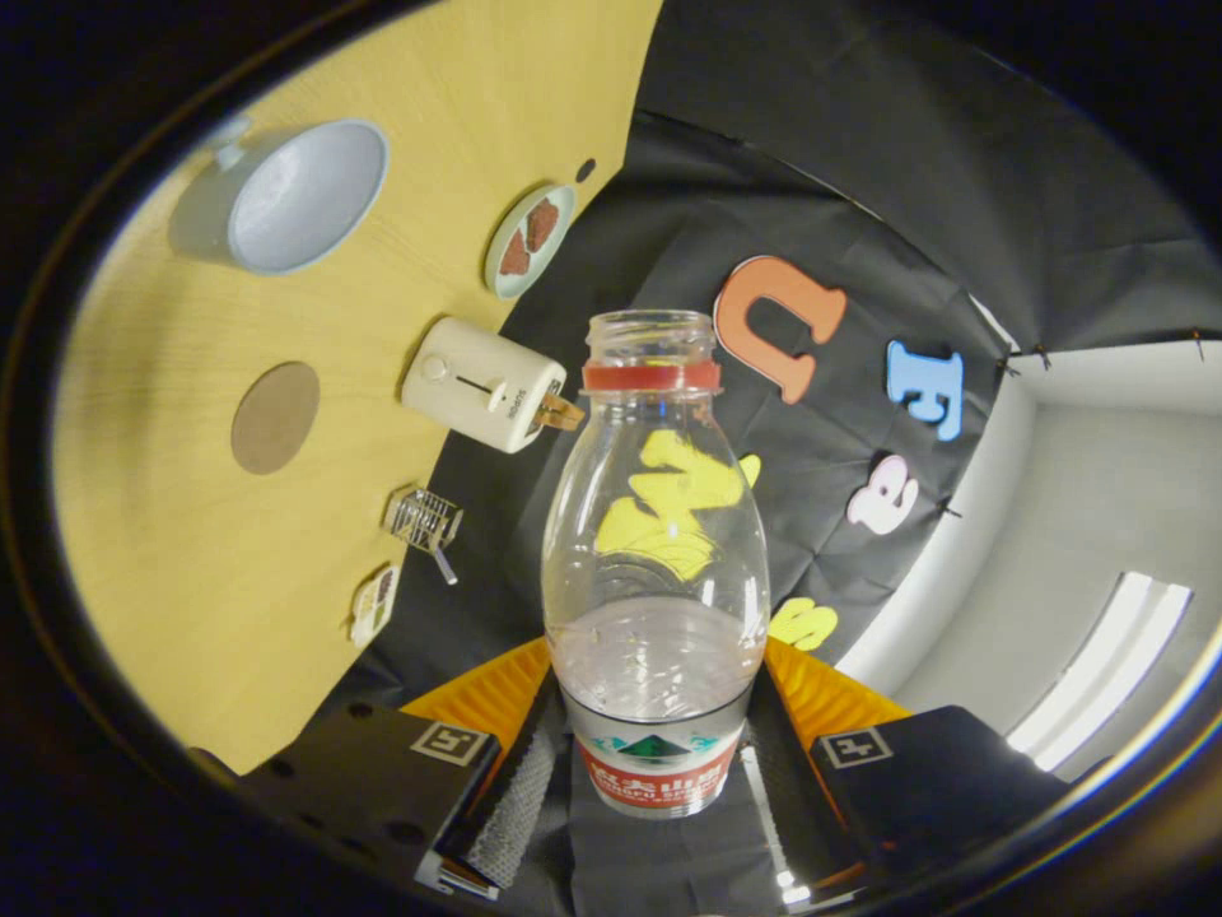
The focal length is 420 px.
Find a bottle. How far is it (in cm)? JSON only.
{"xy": [654, 583], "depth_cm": 8.6}
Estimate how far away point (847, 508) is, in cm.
106.1
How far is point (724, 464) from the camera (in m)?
0.09
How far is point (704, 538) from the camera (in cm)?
8.7
